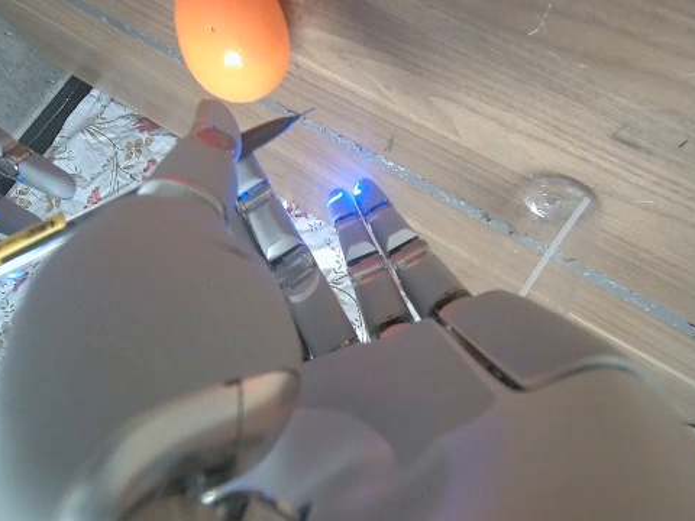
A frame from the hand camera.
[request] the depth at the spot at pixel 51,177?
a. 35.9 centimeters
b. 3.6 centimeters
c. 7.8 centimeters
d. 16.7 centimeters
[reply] d.
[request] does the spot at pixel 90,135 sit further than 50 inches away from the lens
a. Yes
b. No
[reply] b.
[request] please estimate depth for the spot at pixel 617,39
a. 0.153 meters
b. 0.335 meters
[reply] a.
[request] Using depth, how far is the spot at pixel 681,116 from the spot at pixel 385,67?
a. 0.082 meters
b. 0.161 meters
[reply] b.
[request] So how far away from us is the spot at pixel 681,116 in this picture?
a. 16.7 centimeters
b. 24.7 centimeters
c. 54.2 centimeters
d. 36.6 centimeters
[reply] a.
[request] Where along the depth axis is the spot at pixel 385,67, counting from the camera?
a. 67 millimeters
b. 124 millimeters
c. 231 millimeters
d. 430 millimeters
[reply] c.
